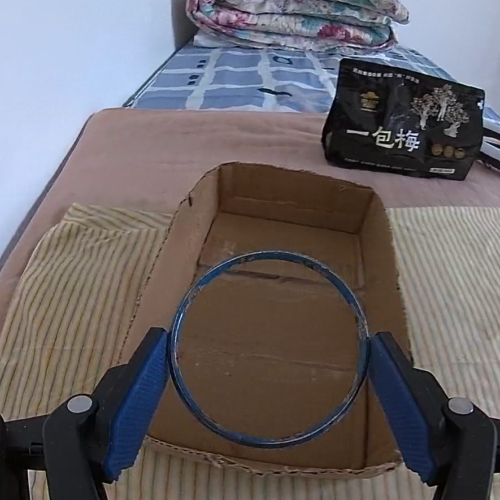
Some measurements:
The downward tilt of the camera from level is 47 deg.
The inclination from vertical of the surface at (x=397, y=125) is 24 deg.
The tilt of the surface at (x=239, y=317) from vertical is 89 deg.
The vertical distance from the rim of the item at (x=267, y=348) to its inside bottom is 53 mm.
